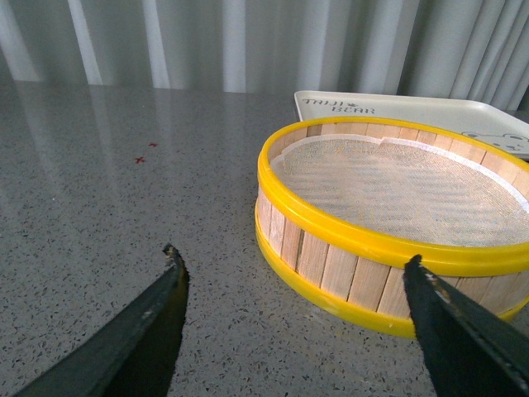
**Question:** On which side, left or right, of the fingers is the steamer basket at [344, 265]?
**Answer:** Right, that's it.

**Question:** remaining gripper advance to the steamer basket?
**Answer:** Approximately 72 mm.

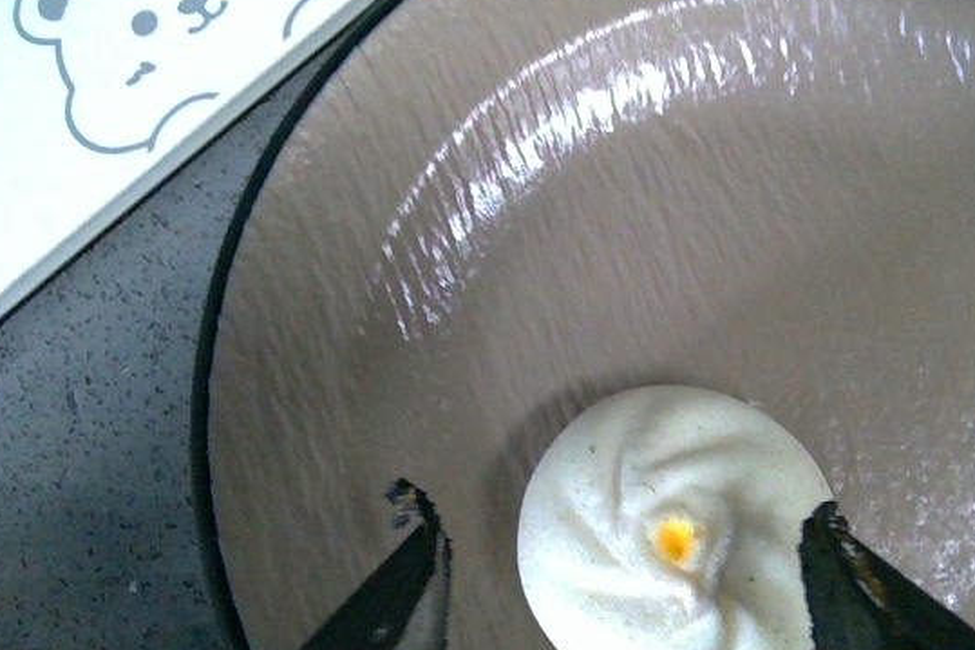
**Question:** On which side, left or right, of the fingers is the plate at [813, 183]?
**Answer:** Right, that's it.

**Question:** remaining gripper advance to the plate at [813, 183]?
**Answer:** Approximately 80 mm.

